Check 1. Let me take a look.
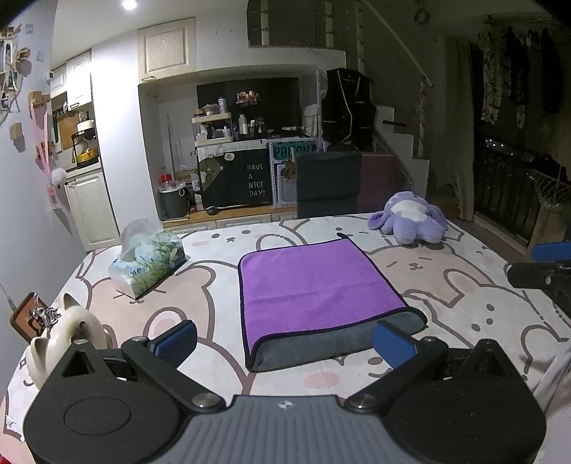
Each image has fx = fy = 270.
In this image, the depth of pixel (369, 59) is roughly 1754 millimeters.
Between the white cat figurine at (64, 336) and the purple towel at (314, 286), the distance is 456 millimeters.
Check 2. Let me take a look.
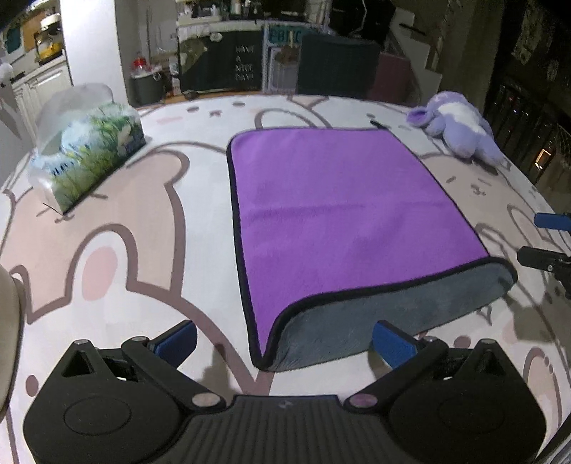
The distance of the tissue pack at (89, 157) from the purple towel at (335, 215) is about 313 millimeters.
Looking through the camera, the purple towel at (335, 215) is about 274 millimeters away.
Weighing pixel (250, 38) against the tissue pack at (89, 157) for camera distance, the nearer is the tissue pack at (89, 157).
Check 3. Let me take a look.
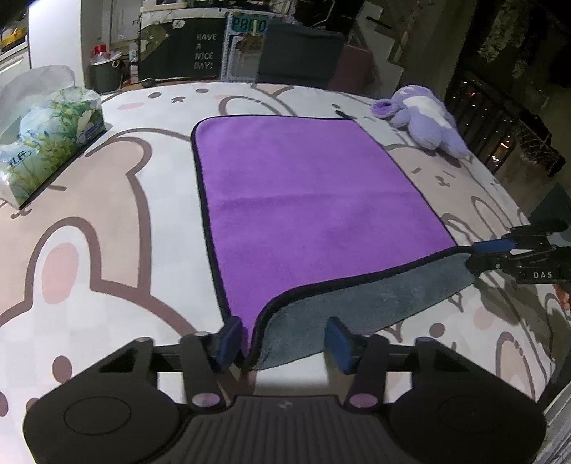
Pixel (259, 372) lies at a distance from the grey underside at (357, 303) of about 88 millimeters.
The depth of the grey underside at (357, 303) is 195 millimeters.
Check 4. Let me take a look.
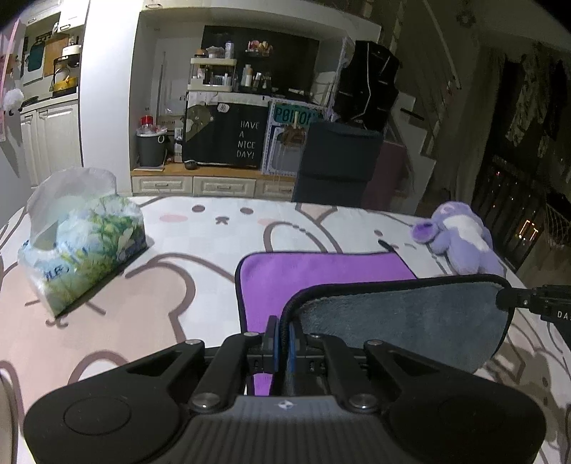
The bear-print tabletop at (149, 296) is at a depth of 290 millimeters.
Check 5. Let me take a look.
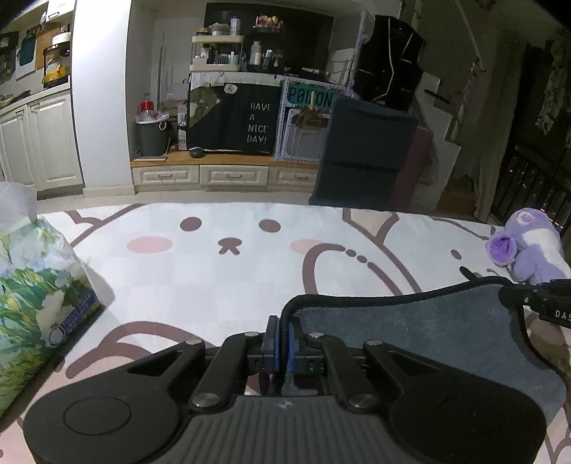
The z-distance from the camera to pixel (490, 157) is 2050 millimeters.
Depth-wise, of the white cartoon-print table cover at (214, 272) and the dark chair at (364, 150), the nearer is the white cartoon-print table cover.
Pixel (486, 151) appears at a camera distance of 2085 millimeters.
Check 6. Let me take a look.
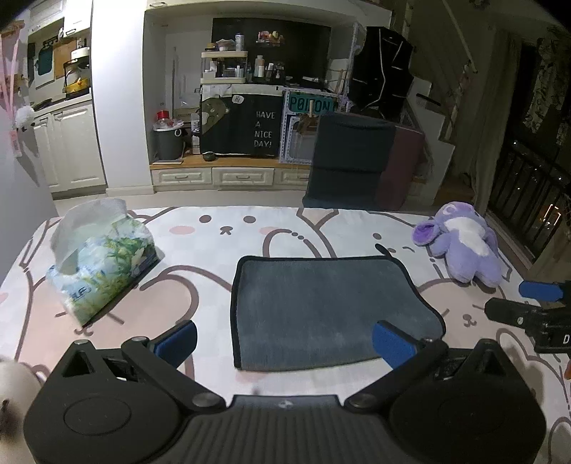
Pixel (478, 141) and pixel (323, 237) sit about 3047 millimeters from each other.
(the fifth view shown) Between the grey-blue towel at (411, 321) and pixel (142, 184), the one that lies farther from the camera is pixel (142, 184).
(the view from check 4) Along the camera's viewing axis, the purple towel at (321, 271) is 380 millimeters out.
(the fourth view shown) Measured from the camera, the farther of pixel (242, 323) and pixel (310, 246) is pixel (310, 246).
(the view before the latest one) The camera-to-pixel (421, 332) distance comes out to 204 millimeters.
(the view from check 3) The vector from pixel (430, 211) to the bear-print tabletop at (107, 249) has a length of 383 millimeters.
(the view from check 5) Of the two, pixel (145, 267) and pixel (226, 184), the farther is pixel (226, 184).
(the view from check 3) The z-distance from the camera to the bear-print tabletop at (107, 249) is 197 millimeters.
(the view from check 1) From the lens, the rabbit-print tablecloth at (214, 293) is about 522 millimeters away.
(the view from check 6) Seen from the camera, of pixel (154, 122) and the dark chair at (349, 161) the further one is pixel (154, 122).
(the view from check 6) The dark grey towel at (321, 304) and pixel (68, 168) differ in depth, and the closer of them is the dark grey towel at (321, 304).
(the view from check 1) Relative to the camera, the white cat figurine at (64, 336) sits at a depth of 280 millimeters.
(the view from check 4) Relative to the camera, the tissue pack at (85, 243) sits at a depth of 242 millimeters.
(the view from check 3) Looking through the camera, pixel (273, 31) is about 769 millimeters away.
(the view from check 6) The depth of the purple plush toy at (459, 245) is 453 millimeters.
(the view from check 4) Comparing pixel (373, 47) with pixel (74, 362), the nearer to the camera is pixel (74, 362).
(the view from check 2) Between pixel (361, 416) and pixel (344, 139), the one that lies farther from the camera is pixel (344, 139).
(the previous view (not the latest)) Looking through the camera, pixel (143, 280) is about 215 millimeters away.
